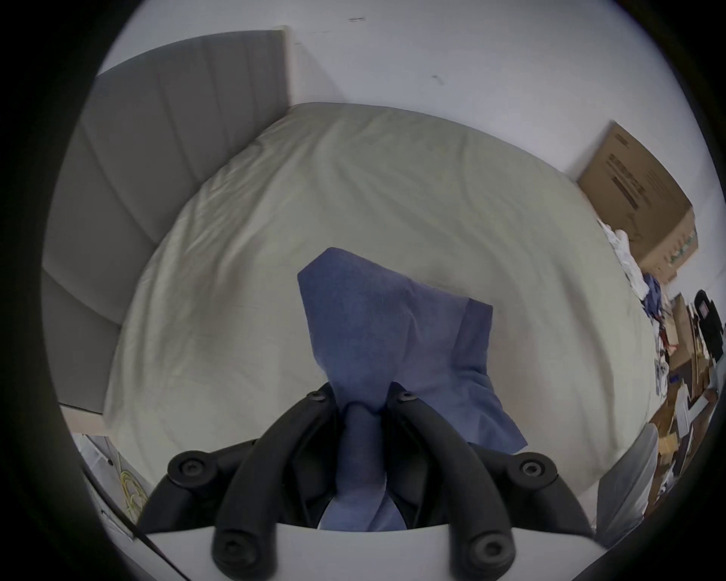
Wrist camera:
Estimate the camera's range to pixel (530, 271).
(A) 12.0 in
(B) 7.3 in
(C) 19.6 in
A

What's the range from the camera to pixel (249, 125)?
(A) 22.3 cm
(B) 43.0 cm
B

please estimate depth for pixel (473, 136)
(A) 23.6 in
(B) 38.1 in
A

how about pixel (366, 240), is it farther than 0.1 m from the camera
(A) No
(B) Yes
B

